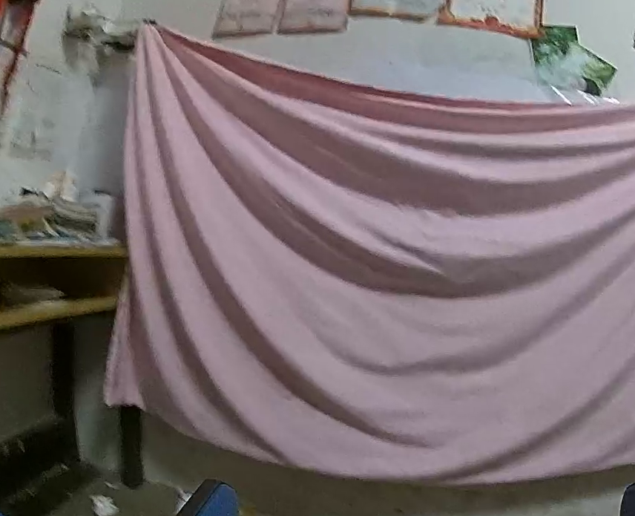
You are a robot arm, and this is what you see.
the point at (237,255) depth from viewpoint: 43.4 inches
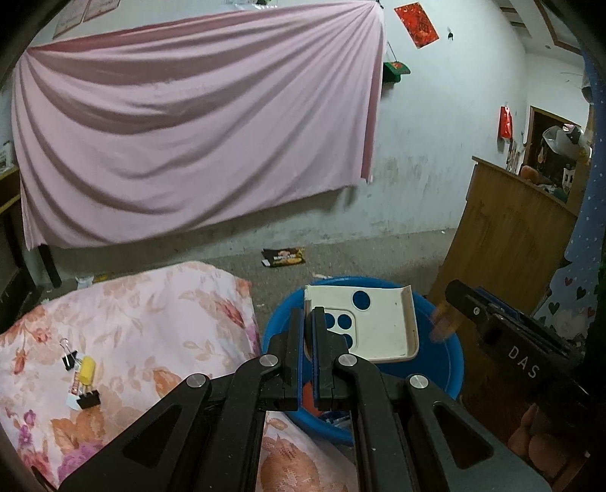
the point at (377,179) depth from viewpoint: 50.9 inches
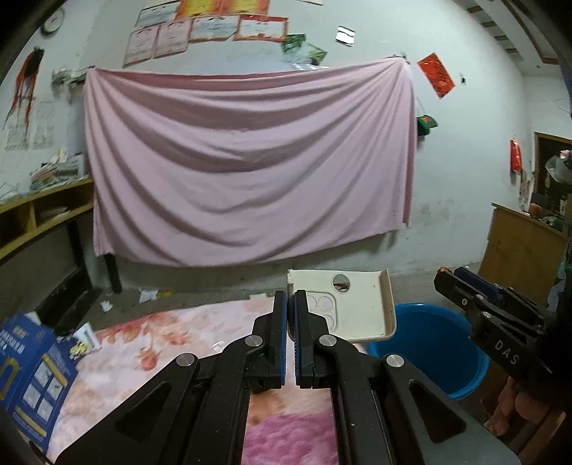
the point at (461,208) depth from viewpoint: 54.1 inches
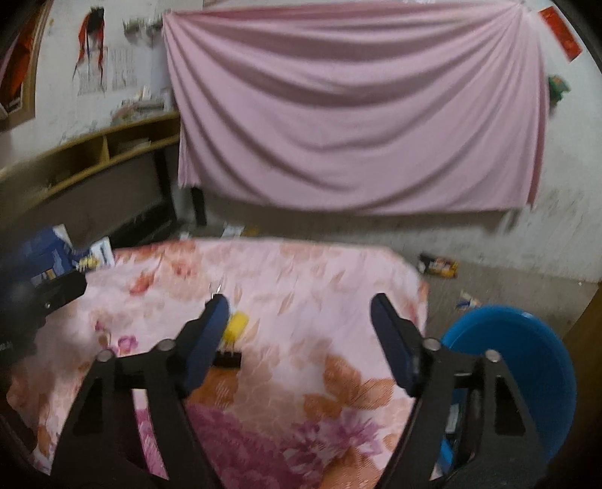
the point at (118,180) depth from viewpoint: 39.3 inches
